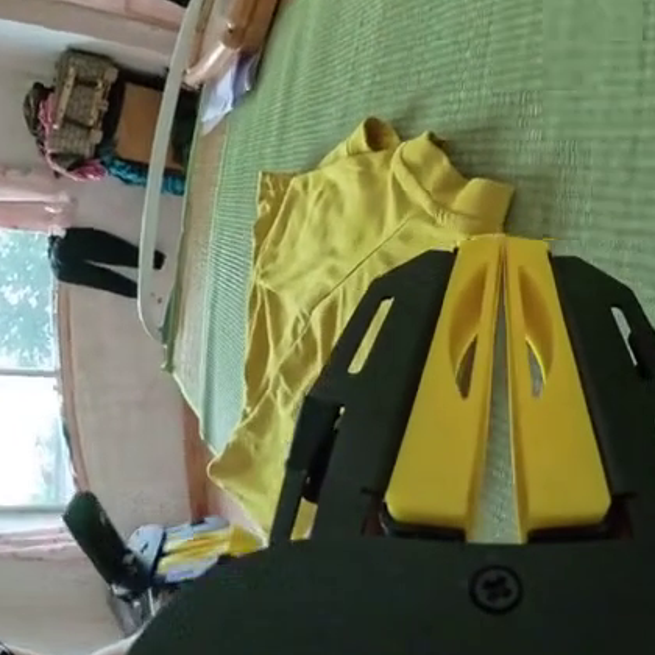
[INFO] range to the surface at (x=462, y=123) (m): 0.263
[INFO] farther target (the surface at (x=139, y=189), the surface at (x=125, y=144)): surface at (x=139, y=189)
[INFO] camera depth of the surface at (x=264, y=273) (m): 0.506
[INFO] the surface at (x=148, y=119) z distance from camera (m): 2.317
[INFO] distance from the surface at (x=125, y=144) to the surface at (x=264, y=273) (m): 2.274
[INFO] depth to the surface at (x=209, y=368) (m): 0.864
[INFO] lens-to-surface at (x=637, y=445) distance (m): 0.059
